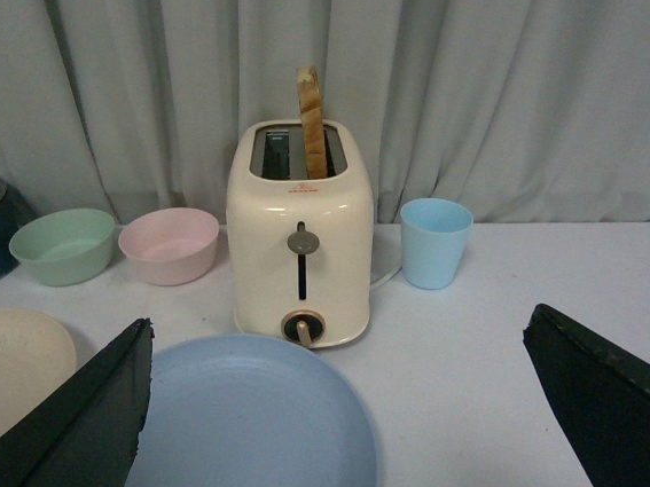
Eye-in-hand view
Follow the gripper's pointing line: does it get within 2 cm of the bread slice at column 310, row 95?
no
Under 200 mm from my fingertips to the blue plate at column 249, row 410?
no
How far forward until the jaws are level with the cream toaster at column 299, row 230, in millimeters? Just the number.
225
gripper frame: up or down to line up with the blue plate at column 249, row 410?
down
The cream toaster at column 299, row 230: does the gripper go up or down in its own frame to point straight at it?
down
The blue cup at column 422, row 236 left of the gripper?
no
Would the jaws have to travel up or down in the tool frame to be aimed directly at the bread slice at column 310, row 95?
down
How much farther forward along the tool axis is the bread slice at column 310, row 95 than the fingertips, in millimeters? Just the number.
327
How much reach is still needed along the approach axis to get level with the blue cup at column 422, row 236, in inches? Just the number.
12.9
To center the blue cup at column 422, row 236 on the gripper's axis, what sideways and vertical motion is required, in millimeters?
right 135, then down 184
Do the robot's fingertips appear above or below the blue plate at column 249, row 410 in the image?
above
